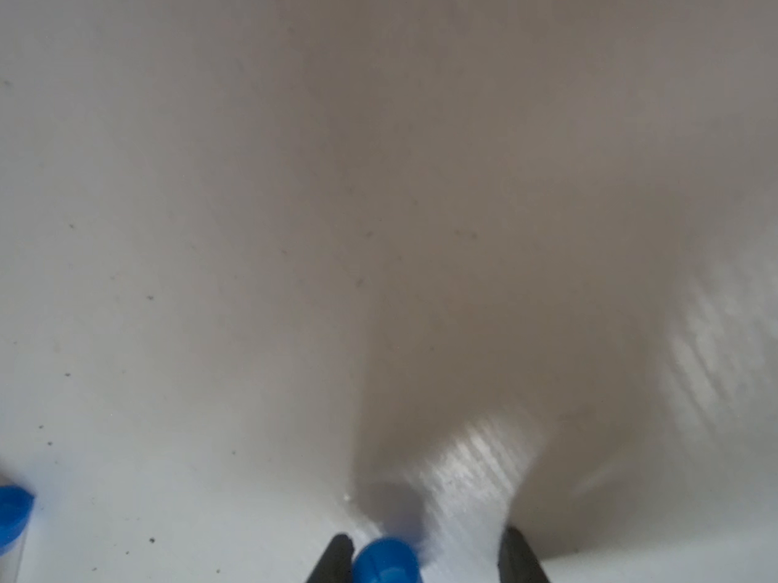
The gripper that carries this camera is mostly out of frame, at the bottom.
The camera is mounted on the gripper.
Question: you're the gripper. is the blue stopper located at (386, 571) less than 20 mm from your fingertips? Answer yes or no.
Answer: yes

